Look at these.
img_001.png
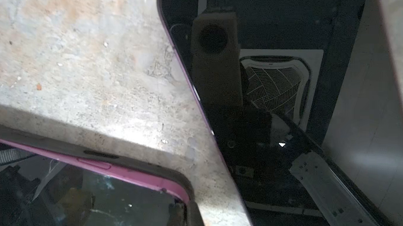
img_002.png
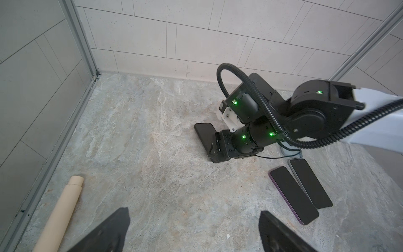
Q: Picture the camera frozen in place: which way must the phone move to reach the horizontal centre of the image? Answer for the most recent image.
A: left
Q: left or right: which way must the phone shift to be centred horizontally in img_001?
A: left
